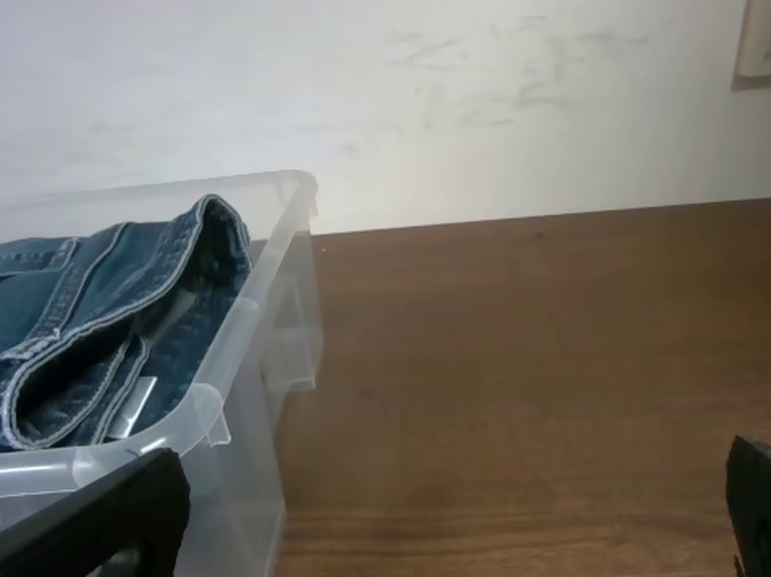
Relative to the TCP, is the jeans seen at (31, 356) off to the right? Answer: no
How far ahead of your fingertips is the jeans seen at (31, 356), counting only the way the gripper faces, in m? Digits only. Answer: 0.092
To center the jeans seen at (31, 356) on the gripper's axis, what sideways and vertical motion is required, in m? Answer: 0.151 left and 0.034 down
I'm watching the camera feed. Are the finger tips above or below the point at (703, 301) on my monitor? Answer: below
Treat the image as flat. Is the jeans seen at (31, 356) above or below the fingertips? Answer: above
